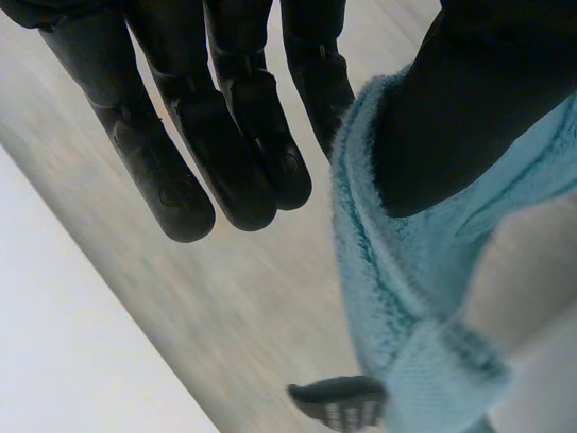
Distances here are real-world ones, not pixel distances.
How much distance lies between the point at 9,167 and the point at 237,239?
345 mm

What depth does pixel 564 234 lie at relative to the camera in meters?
0.56

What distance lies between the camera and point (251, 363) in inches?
22.65

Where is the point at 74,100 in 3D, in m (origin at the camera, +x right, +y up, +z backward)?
(-0.316, 0.172, -0.629)

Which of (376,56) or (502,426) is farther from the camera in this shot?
(376,56)

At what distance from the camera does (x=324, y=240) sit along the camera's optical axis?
58.4 cm

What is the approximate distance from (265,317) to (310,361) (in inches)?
3.44

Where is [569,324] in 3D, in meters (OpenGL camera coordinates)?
(0.371, -0.142, -0.532)

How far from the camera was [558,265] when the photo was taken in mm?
556

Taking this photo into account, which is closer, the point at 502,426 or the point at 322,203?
the point at 502,426

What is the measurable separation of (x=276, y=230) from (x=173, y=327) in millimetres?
201

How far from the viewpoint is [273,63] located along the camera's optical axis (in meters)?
0.61

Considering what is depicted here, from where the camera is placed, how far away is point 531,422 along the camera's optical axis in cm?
43.4

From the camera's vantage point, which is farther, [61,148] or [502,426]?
[61,148]

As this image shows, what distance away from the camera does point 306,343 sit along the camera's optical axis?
1.878 ft

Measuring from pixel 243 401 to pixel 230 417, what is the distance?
0.03 m

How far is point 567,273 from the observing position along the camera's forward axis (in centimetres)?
55.4
